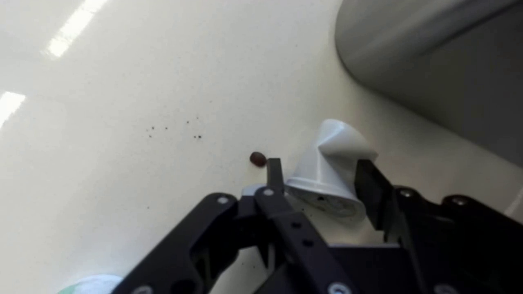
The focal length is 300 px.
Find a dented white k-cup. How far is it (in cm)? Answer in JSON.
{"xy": [322, 163], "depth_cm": 15.4}
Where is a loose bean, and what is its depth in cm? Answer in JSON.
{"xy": [258, 159], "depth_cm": 18.1}
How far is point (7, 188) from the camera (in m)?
0.164
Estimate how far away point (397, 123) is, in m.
0.197
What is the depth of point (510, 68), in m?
0.112
